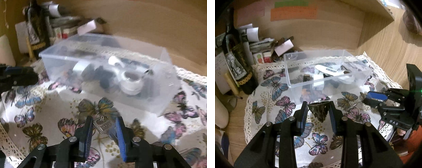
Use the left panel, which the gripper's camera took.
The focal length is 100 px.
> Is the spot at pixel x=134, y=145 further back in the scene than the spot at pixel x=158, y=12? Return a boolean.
False
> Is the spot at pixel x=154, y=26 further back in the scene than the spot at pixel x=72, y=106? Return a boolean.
True
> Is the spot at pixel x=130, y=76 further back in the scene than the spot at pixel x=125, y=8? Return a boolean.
False
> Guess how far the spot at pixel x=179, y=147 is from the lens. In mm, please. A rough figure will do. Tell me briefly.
Depth: 112 millimeters.
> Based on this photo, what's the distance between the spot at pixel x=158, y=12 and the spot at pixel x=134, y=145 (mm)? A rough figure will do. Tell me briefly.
Best guess: 379 millimeters.
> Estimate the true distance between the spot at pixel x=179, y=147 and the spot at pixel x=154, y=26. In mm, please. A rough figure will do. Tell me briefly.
It comes to 356 millimeters.
